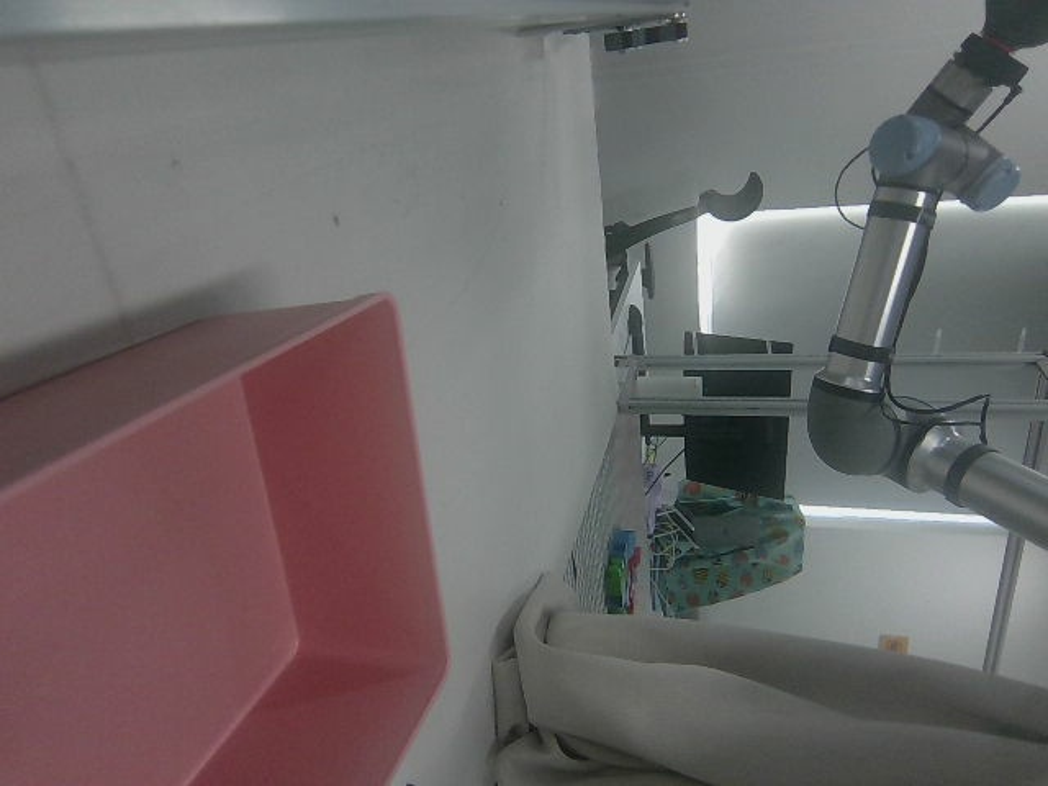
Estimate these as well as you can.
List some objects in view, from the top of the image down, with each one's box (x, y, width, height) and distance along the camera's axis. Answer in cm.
pink plastic bin: [0, 296, 447, 490]; 40.9 cm
beige cloth: [495, 576, 553, 210]; 79.3 cm

